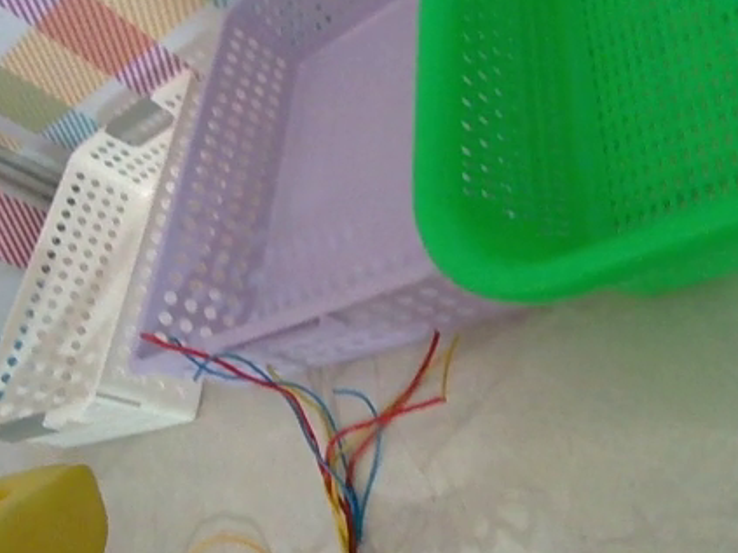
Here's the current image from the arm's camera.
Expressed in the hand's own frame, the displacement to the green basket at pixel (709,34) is 5.4 inches right, 0.5 inches up and 11.3 inches forward.
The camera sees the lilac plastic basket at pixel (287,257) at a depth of 19.9 inches.
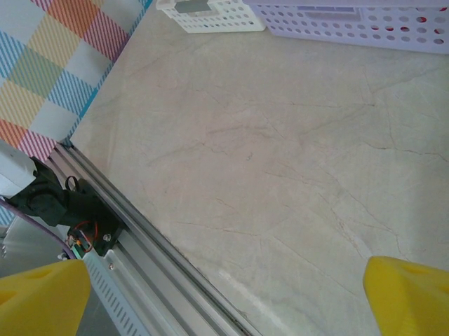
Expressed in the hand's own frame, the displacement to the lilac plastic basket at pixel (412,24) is 7.4 inches right, 3.2 inches up and 9.4 inches forward.
